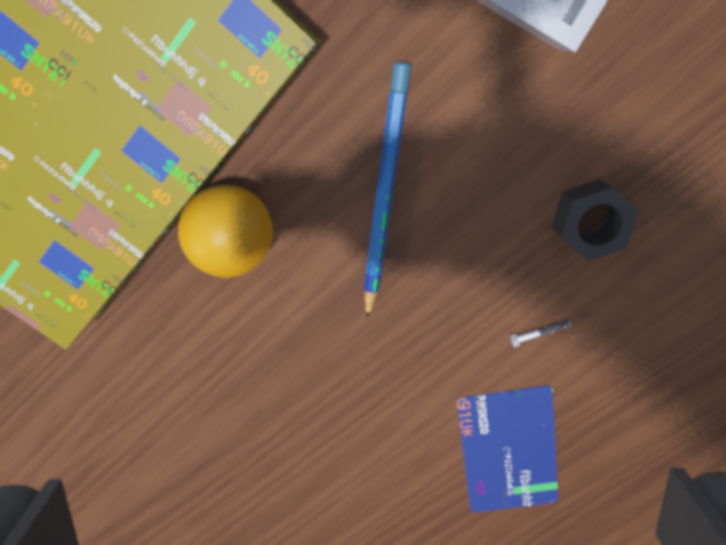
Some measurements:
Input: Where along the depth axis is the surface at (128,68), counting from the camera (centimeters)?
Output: 23.0 cm, roughly.
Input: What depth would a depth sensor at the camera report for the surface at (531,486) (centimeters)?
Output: It's about 35.3 cm away.
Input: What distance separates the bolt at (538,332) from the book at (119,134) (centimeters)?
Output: Estimated: 22.5 cm.
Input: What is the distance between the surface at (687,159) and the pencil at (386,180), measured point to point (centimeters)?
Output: They're about 14.5 cm apart.
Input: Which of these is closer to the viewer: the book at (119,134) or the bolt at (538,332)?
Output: Closer: the book
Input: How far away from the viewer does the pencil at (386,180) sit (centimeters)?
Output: Roughly 27.5 cm from the viewpoint.
